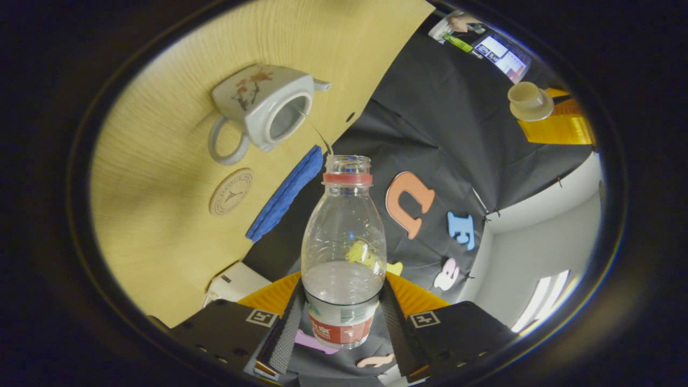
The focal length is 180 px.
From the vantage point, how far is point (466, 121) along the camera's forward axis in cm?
72.1

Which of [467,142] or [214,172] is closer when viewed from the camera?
[214,172]

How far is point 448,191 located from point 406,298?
111.6 cm

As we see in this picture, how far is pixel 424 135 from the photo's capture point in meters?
0.988

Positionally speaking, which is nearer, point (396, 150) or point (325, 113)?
point (325, 113)

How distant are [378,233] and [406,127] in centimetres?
109.1

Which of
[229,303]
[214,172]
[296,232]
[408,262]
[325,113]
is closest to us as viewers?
[229,303]

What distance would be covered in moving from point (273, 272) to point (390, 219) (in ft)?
1.861

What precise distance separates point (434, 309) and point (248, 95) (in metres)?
0.199

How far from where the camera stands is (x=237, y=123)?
10.6 cm

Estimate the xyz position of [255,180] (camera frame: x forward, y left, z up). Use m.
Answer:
(0.332, 0.191, 0.040)

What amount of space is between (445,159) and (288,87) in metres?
1.237

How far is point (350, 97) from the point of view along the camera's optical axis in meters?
0.446

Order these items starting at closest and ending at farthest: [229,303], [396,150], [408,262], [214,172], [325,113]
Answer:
[229,303] → [214,172] → [325,113] → [408,262] → [396,150]

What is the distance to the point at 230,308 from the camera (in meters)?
0.058

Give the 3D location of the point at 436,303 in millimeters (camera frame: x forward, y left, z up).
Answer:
(75, -56, -73)

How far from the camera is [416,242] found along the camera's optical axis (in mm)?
803

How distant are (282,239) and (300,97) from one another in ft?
1.927

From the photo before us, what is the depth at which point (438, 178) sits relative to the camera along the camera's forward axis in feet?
3.205

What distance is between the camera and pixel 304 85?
117 mm

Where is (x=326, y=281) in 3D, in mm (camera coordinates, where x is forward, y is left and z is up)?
(98, 12, -61)

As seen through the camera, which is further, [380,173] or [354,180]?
[380,173]

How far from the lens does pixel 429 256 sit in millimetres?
816
